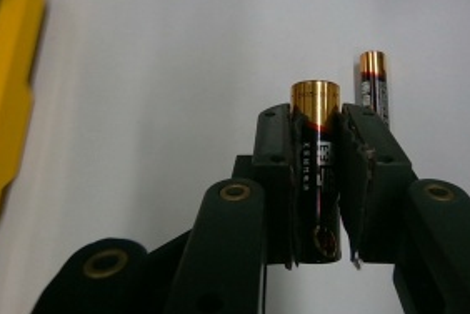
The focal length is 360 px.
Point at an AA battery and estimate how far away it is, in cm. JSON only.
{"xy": [314, 94], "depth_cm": 9.9}
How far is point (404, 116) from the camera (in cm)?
20.1
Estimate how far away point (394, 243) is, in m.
0.075
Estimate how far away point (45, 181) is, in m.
0.208
